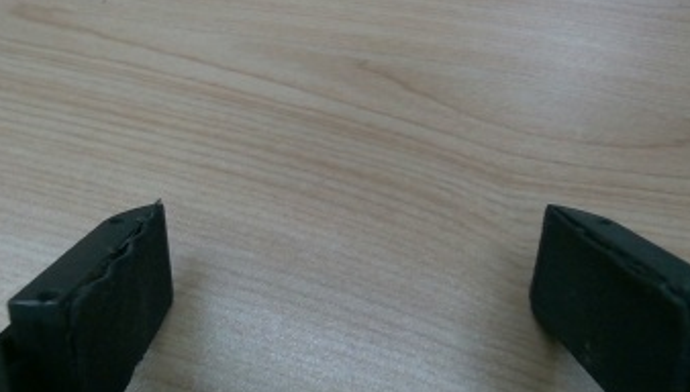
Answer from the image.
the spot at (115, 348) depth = 6.4 cm
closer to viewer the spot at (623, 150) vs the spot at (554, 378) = the spot at (554, 378)
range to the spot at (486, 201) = 11.6 cm
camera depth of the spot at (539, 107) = 13.2 cm
